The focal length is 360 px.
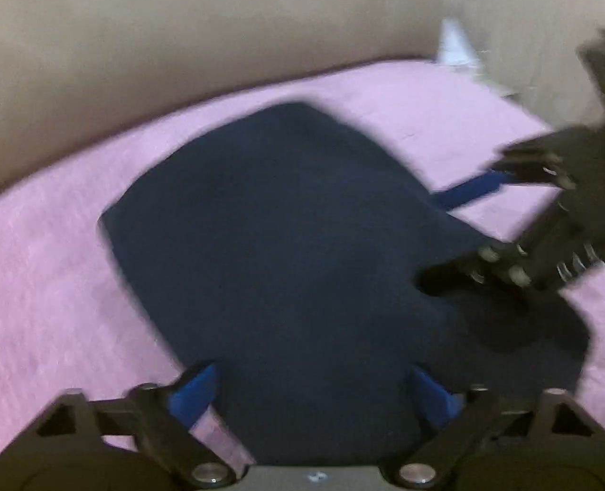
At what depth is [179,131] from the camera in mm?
385

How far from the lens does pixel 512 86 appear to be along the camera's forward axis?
113.4cm

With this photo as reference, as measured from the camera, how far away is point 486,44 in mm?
1127

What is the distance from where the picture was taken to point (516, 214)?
0.349m

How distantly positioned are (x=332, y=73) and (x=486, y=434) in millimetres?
585

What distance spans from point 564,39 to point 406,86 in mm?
979

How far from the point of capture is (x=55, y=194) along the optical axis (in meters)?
0.292

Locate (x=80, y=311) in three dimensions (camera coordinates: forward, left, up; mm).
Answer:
(216, 157, -42)

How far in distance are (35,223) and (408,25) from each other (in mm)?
712

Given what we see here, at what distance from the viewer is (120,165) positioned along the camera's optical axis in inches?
13.01

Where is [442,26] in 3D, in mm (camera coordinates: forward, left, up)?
(682, -317, 525)

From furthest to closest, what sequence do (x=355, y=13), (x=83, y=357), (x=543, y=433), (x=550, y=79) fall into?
(x=550, y=79)
(x=355, y=13)
(x=83, y=357)
(x=543, y=433)

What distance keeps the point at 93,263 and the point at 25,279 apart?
65mm

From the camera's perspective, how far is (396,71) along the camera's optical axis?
604 mm

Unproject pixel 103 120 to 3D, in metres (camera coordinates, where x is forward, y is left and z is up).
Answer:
(0.334, 0.218, 0.143)

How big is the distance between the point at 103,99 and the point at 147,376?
0.293m

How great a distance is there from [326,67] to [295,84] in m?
0.075

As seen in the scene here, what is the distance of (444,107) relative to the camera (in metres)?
0.524

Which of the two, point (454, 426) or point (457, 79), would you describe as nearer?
point (454, 426)

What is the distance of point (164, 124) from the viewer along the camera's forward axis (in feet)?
1.276

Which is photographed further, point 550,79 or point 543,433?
point 550,79

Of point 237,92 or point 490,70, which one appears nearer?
point 237,92

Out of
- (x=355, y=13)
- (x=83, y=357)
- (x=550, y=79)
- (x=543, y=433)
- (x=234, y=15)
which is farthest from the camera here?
(x=550, y=79)
